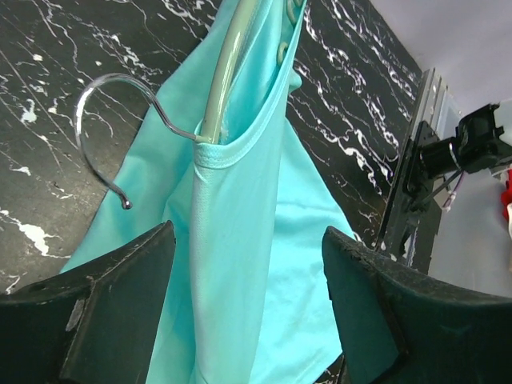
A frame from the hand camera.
can u tell if the chrome hook located at (110,78) is left or right of gripper

left

How far must I push the gripper forward so the fingertips line up with the chrome hook located at (110,78)?

193 millimeters

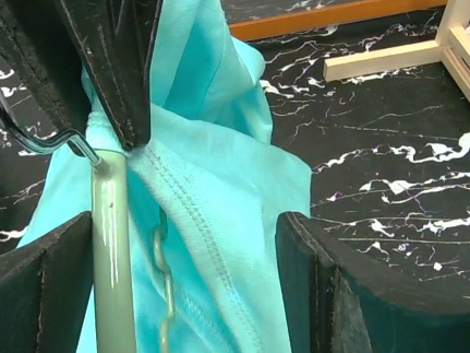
can u tell if the chrome hook located at (70,136) is left or right of gripper

left

How far must I push the gripper forward so the fingertips line up with the chrome hook located at (70,136)?

11 millimeters

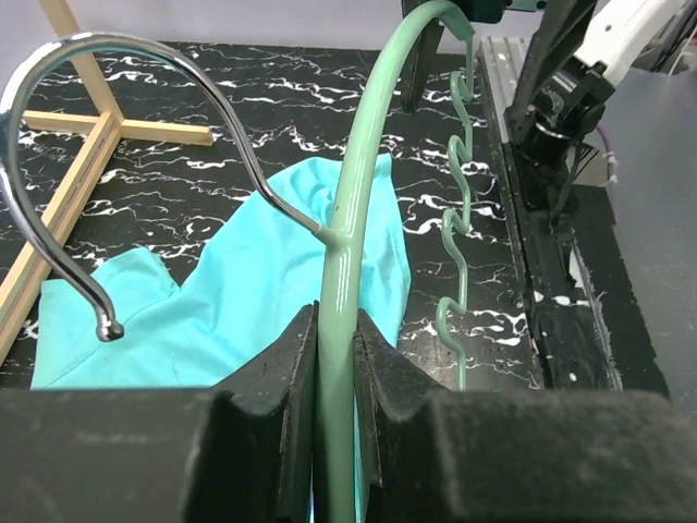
can u tell if the cloth located at (192,332) is left or right of gripper

left

How far must I push the gripper forward so the fingertips line up with the cloth located at (192,332)?

148 millimeters

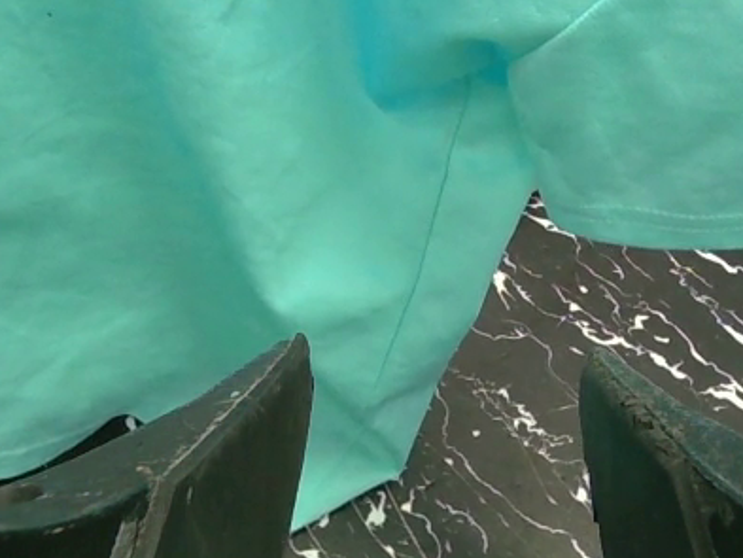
can u tell if the t-shirt located at (225,84) is left or right of gripper

left

How far must I push the gripper forward so the fingertips line up with the sleeve located at (738,99)?

99 millimeters

